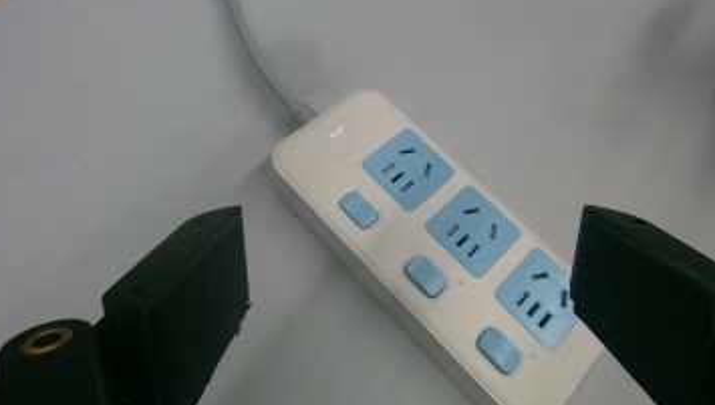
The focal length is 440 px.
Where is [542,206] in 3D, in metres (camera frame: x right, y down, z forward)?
(0.104, 0.002, 0.241)

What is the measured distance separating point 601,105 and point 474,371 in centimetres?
20.2

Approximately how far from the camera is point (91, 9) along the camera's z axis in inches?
10.50

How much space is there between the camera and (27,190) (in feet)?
0.703

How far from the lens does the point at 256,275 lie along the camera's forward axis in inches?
8.18

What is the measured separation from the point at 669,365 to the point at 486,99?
219mm

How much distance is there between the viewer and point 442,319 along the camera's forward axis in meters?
0.180

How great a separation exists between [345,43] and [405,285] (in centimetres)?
16.7

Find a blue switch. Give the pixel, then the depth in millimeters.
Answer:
[423, 275], 185 millimeters

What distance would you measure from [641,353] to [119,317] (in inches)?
3.50

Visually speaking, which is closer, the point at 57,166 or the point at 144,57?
the point at 57,166

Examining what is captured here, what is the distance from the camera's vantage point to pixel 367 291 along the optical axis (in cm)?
21.0

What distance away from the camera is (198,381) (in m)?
0.077

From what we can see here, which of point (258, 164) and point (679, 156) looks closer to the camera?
point (258, 164)

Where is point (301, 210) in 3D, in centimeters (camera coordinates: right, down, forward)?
(-2.7, 0.4, 21.2)

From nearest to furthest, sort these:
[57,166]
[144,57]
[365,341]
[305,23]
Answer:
[365,341]
[57,166]
[144,57]
[305,23]

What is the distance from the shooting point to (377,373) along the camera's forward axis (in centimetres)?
19.4

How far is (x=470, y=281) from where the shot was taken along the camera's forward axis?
0.188 metres

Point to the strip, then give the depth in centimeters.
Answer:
(438, 248), 19.3 centimeters
